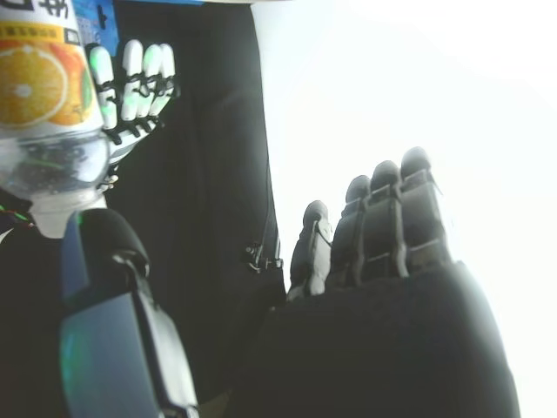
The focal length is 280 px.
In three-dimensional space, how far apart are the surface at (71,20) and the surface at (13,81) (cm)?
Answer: 4.4 cm.
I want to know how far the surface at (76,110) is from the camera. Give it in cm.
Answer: 13.4 cm.
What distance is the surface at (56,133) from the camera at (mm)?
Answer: 130 mm.
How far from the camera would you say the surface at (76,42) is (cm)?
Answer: 13.3 cm.
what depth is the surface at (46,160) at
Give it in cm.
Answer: 13.2 cm.
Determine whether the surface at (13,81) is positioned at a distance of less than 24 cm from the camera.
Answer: Yes.
